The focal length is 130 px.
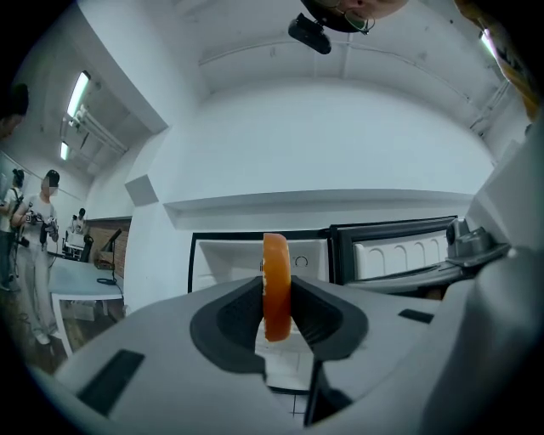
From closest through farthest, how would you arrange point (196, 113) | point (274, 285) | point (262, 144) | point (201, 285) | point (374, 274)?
point (274, 285) → point (374, 274) → point (201, 285) → point (262, 144) → point (196, 113)

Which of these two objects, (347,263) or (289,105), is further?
(289,105)

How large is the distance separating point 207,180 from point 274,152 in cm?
42.1

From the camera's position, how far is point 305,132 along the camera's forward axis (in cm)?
69.6

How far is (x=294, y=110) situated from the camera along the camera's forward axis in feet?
2.585

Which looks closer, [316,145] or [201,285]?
[201,285]

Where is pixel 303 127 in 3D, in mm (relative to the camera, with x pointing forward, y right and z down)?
(715, 187, -564)

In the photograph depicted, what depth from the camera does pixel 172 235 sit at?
0.768 m

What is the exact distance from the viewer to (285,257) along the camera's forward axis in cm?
9.6

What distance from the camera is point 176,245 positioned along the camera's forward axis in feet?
2.494

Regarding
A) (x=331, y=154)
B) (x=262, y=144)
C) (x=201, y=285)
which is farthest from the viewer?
(x=262, y=144)

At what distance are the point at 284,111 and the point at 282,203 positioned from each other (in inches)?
28.02

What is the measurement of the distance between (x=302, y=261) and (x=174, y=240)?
2.853 ft

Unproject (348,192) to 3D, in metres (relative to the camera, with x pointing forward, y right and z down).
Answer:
(0.576, 0.372, -0.117)

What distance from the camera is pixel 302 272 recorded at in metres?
0.445

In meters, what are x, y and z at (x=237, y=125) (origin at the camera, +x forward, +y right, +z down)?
(0.821, -0.268, -0.678)

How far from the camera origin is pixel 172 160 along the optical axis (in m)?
0.772

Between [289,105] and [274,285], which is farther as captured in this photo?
[289,105]

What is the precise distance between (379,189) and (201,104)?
5.967ft

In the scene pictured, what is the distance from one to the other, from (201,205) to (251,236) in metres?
0.597

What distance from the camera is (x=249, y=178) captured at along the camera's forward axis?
0.644 metres

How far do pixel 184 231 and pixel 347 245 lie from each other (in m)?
0.945

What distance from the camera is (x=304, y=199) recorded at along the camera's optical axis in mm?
664
